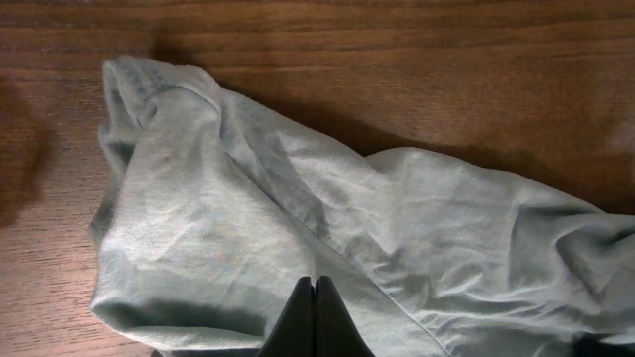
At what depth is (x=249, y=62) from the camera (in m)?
0.120

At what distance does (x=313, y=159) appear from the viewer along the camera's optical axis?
141 millimetres

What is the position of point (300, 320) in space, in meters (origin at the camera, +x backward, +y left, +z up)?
(-0.067, 0.004, -0.030)

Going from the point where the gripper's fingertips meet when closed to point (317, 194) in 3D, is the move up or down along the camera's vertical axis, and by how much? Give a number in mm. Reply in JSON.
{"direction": "up", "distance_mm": 26}

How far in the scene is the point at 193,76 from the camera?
0.117m

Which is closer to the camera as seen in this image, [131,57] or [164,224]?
[131,57]

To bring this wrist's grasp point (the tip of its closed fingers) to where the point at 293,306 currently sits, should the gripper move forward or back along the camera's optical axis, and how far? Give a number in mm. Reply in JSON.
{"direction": "back", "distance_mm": 22}

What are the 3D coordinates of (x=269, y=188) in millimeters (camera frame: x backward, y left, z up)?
(-146, 23, -4)

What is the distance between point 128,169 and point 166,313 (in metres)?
0.072

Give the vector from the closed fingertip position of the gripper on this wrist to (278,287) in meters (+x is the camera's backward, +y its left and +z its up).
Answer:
(-0.066, 0.020, -0.020)

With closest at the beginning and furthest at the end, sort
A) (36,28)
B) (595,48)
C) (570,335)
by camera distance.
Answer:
1. (36,28)
2. (595,48)
3. (570,335)

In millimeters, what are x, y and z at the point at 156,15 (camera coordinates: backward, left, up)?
(-110, 56, 56)

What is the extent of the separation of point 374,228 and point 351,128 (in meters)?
0.052

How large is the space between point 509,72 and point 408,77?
0.144ft

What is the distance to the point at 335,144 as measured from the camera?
0.452 feet

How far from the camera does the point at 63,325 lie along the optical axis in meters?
0.172

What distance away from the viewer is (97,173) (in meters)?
0.134

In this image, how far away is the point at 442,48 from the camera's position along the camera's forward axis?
12.6cm

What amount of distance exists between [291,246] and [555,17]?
0.146m

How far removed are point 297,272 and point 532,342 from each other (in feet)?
0.518

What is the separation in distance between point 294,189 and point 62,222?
0.105m

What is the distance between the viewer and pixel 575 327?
197mm

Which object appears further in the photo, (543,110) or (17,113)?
(543,110)

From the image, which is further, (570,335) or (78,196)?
(570,335)

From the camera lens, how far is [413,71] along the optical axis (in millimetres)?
129

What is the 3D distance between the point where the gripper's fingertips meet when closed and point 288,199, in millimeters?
60

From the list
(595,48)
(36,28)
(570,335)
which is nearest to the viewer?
(36,28)
